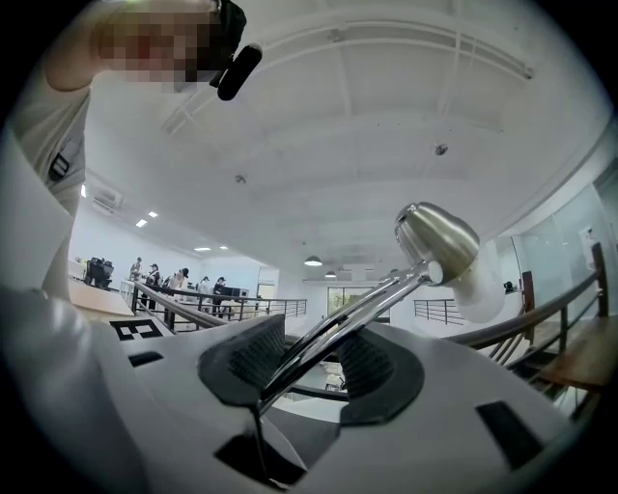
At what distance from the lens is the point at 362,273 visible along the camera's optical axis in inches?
268.63

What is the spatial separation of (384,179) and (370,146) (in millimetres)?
1021

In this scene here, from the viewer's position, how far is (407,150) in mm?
2193

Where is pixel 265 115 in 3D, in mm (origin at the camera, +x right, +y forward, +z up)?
(-717, 1823, 2075)

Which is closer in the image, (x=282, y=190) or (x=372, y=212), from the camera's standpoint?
(x=282, y=190)

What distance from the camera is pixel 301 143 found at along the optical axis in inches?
92.31

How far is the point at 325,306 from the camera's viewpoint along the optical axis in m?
7.317

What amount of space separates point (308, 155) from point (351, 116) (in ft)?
3.556

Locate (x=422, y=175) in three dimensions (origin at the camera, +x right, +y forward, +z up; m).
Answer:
(2.567, 2.658, 1.595)

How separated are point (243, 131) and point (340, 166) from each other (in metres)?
1.993

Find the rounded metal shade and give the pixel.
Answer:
(439, 236)

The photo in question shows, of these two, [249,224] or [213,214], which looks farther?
[249,224]

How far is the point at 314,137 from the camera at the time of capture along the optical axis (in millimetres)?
2223

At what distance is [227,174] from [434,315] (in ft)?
27.639

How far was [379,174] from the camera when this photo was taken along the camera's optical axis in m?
2.896

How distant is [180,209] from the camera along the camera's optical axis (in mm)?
3005

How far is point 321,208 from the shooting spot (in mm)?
4186

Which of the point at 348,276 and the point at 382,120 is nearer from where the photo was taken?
the point at 382,120
